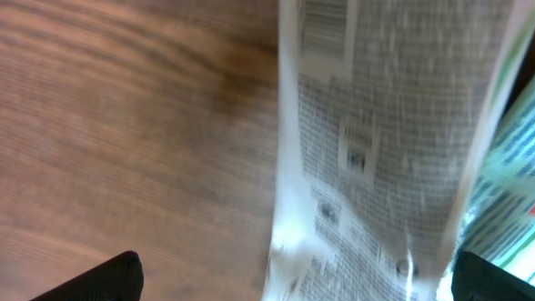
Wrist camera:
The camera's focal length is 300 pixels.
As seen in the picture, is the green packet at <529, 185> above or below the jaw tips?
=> Above.
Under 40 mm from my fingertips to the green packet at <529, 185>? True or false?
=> False.
